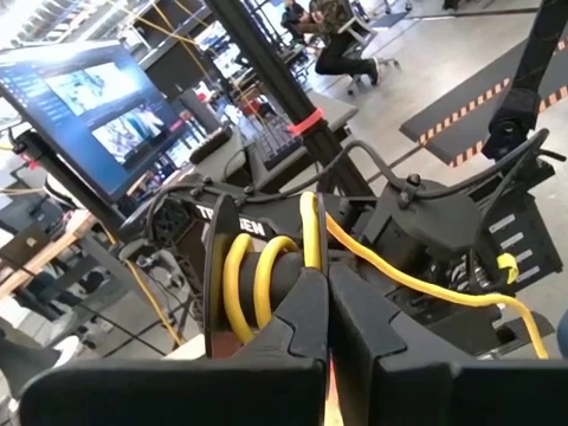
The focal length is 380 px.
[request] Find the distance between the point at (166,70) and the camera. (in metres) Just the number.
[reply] 3.78
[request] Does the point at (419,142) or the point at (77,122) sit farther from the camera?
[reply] point at (419,142)
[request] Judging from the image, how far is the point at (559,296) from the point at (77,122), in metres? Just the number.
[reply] 1.54
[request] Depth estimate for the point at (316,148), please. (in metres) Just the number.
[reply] 0.59
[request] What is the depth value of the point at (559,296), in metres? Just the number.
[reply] 1.24
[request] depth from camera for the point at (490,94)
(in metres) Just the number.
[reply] 2.44
